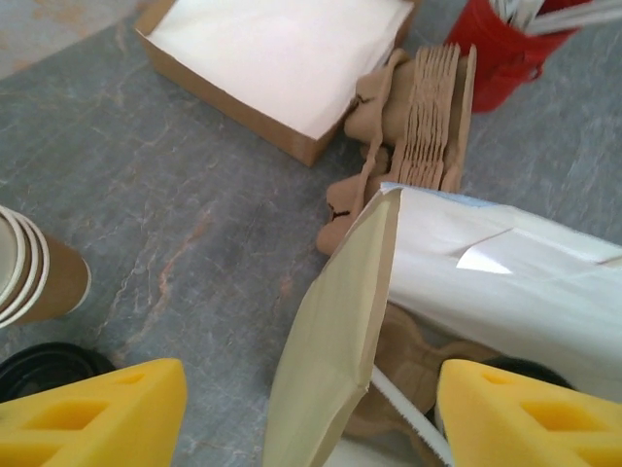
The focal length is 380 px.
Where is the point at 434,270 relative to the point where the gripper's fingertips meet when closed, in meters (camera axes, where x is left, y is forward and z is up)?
(-0.060, 0.089, 0.017)

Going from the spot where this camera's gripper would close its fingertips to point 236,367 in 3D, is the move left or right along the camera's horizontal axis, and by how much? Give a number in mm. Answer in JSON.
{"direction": "left", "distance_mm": 64}

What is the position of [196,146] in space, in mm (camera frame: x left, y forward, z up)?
(111, 388, 89)

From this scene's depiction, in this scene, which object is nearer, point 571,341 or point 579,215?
point 571,341

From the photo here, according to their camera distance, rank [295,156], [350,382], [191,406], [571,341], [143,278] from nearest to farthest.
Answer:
[350,382] < [571,341] < [191,406] < [143,278] < [295,156]

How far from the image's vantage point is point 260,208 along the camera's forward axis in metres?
0.377

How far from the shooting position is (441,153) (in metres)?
0.296

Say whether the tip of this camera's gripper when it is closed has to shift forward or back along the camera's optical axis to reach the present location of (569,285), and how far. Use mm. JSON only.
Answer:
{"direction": "forward", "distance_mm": 48}

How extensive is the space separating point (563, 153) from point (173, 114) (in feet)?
1.369

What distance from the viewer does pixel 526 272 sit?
0.145 metres

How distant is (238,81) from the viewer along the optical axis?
1.197 ft

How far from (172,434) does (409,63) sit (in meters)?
0.326

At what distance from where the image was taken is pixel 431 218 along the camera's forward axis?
0.124 meters

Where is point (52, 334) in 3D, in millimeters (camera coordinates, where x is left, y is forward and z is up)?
(227, 339, -89)

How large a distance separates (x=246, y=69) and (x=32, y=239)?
9.30 inches

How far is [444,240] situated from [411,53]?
359mm

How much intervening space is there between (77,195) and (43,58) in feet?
0.528

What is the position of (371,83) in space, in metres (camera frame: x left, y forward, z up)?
(-0.058, 0.339, 0.134)

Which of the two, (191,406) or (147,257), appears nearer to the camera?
(191,406)

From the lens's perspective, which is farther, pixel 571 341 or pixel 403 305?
pixel 403 305

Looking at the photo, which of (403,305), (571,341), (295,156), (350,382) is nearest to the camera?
(350,382)

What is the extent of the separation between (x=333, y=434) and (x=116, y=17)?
1.587ft

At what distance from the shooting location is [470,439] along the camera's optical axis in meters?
0.077

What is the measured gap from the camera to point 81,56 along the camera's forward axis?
1.325 feet

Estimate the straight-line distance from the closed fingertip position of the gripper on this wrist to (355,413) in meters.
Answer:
0.249

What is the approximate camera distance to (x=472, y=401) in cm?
7.6

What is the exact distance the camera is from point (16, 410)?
0.216ft
